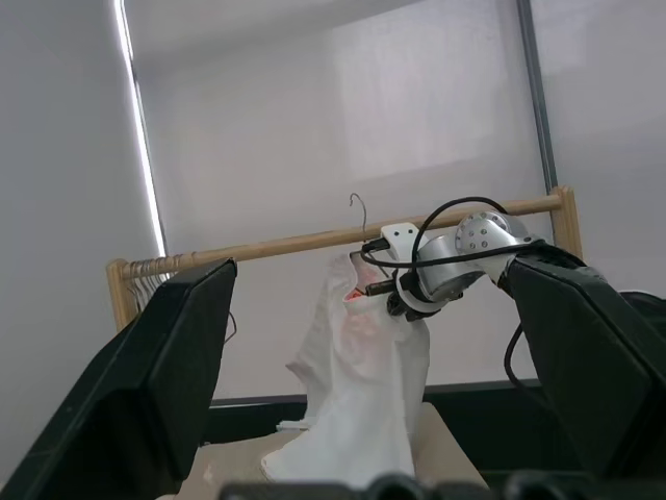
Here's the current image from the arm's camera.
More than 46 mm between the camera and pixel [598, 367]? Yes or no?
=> yes
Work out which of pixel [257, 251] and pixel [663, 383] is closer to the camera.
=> pixel [663, 383]
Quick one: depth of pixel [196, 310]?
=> 77 mm
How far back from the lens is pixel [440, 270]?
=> 419 mm
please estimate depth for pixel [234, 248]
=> 731 mm
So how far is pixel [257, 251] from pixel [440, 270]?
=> 400 mm
